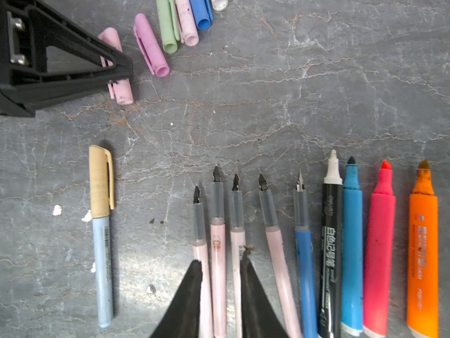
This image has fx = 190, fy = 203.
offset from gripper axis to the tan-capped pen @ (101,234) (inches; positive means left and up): [+4, -1]
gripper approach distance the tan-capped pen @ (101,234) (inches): 2
